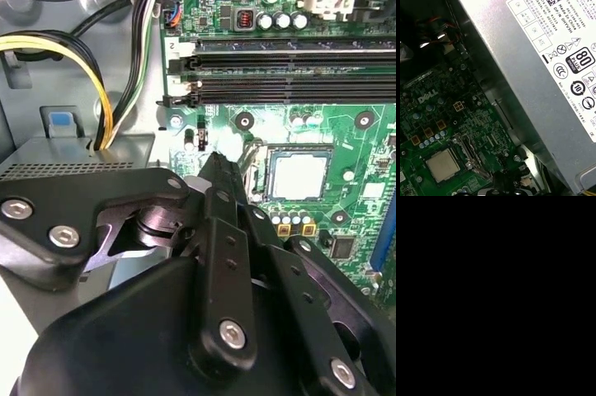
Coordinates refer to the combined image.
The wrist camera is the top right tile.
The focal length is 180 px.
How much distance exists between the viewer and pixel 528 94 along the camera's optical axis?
0.274 ft

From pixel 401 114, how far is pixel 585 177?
0.211m

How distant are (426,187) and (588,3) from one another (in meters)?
0.239

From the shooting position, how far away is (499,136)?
0.221 meters

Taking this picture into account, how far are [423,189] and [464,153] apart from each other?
0.224ft

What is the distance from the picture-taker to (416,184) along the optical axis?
21.2 cm

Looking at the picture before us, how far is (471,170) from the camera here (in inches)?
8.48

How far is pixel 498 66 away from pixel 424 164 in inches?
7.30

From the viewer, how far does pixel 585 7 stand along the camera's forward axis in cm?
8.8

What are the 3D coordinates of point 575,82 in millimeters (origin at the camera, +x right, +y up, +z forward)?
(36, 7, 85)

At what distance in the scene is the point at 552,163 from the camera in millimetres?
90

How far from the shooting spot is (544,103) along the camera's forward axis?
8.3 centimetres

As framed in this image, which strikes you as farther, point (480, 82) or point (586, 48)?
point (480, 82)

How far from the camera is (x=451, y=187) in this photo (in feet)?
0.700

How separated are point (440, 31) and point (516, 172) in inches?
7.34

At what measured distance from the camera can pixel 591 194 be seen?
0.557 feet

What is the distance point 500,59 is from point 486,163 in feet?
0.546

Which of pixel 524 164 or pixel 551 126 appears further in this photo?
pixel 524 164

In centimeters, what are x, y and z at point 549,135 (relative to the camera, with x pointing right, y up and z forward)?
(2.3, -1.7, 8.2)

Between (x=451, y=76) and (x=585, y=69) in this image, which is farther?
(x=451, y=76)

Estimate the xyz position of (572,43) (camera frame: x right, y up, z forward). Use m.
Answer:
(0.035, 0.025, 0.086)
